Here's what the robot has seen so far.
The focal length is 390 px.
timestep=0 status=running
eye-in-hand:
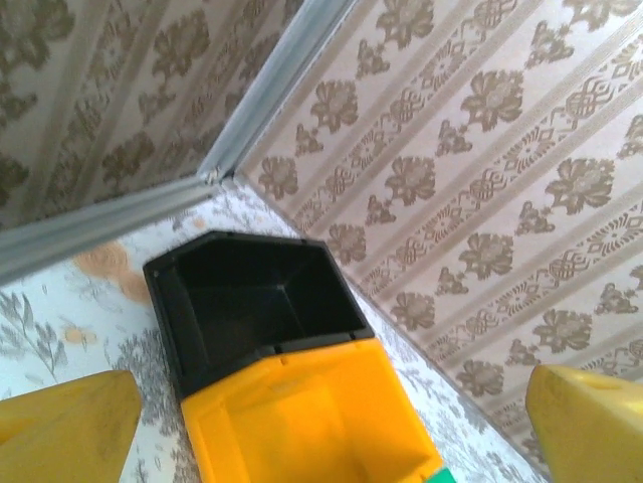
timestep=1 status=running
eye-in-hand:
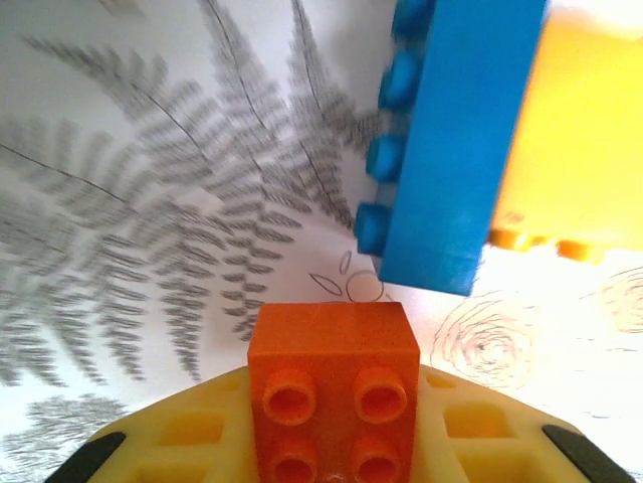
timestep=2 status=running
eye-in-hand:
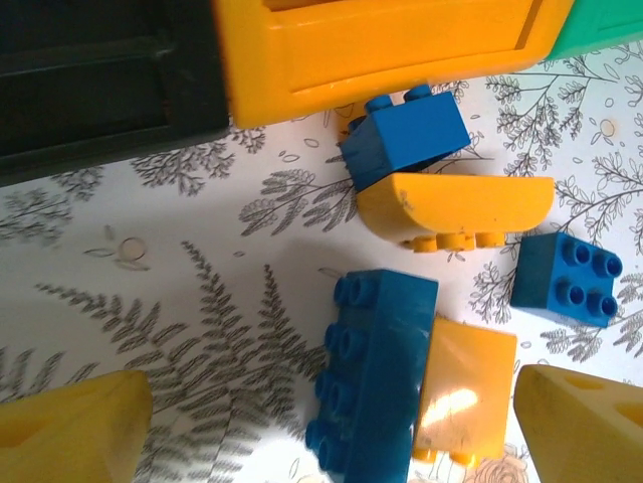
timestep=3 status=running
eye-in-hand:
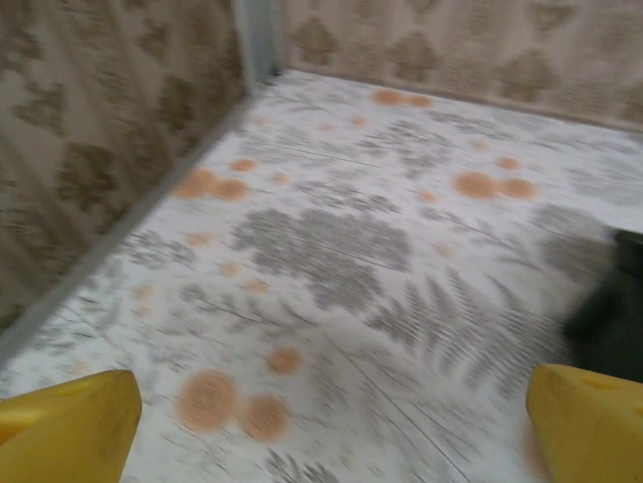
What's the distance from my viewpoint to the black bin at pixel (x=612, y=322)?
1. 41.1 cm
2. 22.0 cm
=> 2
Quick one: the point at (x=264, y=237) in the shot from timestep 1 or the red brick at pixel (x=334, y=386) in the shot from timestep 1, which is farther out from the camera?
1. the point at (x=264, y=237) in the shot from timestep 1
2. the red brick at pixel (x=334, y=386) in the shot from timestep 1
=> 1
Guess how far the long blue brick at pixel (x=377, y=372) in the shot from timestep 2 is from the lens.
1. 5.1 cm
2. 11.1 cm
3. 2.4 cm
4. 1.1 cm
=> 2
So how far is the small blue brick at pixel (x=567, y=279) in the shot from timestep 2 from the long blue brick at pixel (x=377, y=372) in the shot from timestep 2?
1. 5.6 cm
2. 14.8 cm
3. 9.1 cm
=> 3
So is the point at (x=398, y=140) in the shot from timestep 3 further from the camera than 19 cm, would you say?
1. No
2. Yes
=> 2
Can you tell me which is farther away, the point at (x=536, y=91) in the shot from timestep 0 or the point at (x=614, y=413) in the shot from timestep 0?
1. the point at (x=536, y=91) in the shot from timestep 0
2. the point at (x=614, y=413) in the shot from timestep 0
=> 1
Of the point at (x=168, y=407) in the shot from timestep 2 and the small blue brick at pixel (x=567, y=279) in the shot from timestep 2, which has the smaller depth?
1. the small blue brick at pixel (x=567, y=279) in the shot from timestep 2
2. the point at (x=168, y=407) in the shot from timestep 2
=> 2
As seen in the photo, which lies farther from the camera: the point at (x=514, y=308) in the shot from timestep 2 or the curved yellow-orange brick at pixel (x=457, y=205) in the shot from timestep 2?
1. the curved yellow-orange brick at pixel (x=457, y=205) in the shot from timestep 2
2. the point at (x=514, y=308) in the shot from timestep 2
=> 2
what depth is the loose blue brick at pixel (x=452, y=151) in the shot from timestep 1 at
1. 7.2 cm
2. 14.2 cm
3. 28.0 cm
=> 1
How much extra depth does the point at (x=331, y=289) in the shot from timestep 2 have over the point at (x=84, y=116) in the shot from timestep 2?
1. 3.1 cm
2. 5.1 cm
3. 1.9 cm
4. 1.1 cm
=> 2
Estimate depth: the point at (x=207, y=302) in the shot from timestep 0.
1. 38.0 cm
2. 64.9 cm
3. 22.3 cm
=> 1
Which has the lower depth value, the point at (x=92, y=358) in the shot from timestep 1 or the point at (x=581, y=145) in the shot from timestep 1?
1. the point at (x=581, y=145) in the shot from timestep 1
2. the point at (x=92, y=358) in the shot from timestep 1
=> 1
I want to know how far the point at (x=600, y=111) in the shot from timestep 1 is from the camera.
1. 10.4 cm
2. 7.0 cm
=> 2
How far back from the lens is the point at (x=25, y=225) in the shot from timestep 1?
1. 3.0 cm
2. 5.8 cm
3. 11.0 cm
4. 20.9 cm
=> 3
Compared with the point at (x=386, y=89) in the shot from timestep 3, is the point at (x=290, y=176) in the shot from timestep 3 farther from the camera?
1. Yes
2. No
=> 2
